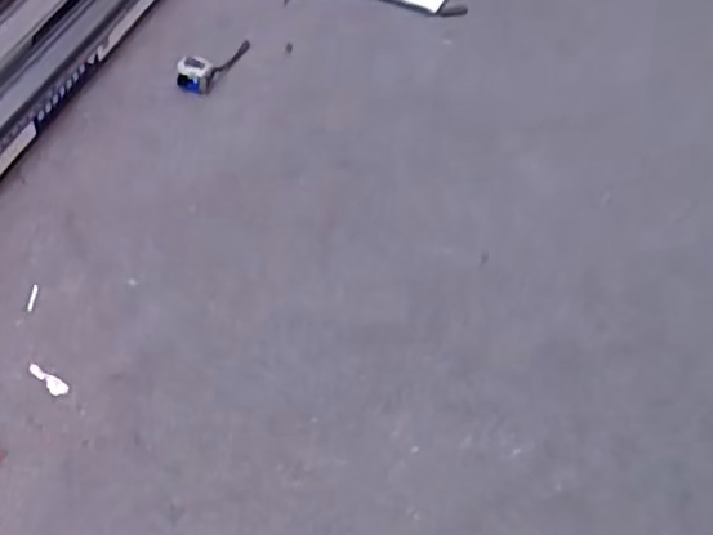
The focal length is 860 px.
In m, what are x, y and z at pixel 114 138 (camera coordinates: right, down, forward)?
(-0.402, -0.217, 1.390)

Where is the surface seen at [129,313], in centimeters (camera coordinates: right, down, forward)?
(-29.9, 6.1, 110.0)

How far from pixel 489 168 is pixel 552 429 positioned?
50.7cm

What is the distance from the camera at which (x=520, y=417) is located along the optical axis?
109.1cm

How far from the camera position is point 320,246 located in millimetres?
1237

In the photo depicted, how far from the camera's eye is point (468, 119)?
151.8 cm

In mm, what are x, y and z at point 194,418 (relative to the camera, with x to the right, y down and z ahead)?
(-195, 182, 1012)

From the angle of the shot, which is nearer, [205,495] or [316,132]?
[205,495]

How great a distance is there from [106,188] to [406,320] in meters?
0.517

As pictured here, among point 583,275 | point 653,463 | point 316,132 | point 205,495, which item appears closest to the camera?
point 205,495

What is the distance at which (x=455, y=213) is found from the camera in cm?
133.8

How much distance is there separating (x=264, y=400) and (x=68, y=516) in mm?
276

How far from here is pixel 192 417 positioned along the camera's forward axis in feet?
3.328

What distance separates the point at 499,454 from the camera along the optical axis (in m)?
1.045

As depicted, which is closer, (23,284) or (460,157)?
(23,284)

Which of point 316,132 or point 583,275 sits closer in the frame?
point 583,275

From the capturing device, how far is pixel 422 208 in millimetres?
1335

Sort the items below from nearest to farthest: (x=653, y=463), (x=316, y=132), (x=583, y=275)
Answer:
(x=653, y=463) < (x=583, y=275) < (x=316, y=132)

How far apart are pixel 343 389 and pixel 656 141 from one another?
2.527ft

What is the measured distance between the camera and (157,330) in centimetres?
109.5

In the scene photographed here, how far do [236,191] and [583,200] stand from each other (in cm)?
53.0

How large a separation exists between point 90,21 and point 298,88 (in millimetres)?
418

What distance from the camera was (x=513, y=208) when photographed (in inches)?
53.93
